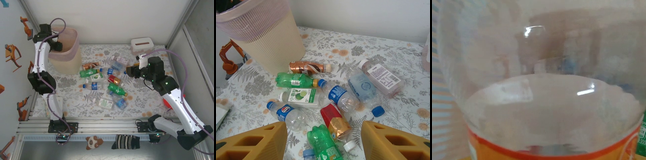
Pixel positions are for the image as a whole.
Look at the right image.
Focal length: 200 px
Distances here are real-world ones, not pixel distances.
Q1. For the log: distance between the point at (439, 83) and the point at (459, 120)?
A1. 0.08 m

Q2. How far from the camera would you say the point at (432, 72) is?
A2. 0.35 m

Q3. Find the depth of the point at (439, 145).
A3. 0.36 m

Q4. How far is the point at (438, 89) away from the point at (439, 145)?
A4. 0.10 m

